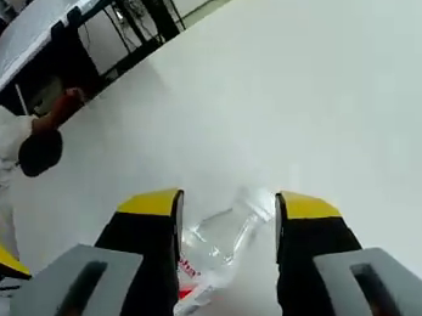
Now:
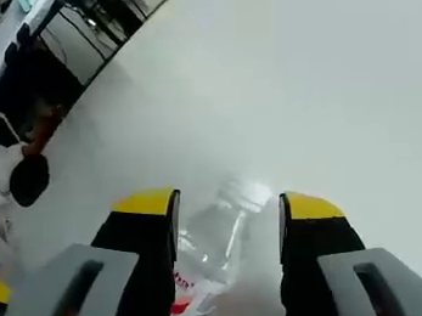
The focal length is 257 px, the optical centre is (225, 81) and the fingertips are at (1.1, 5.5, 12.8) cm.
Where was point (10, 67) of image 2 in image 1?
[51, 42]
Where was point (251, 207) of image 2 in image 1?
[262, 214]
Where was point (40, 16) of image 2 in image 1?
[92, 3]
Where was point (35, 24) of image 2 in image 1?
[86, 9]
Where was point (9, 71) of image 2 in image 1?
[51, 47]
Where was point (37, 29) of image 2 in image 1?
[86, 14]
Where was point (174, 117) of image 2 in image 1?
[198, 126]
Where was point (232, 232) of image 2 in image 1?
[243, 232]
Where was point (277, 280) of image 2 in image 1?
[273, 281]
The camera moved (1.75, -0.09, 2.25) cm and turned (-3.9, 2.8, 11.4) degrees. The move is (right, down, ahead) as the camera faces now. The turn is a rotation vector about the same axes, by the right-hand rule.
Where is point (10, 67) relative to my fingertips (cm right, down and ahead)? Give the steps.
Same point in image 1: (51, 42)
Lens distortion: too large to triangulate
Depth by eye ≈ 19.4 cm
Right of the camera ≈ -22.0 cm
Down from the camera ≈ -1.4 cm
From the fingertips = (right, down, depth) − fingertips = (-22.0, -1.4, 19.4) − (1.1, 5.5, 12.8) = (-23.1, -6.9, 6.6) cm
Is that point where the fingertips would close? no
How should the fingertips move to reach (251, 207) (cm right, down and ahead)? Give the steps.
Same point in image 1: (262, 214)
Lens distortion: too large to triangulate
Depth by eye ≈ 14.1 cm
Right of the camera ≈ 1.5 cm
Down from the camera ≈ 7.6 cm
From the fingertips = (right, down, depth) − fingertips = (1.5, 7.6, 14.1) − (1.1, 5.5, 12.8) = (0.4, 2.1, 1.3) cm
Is that point where the fingertips would close? no
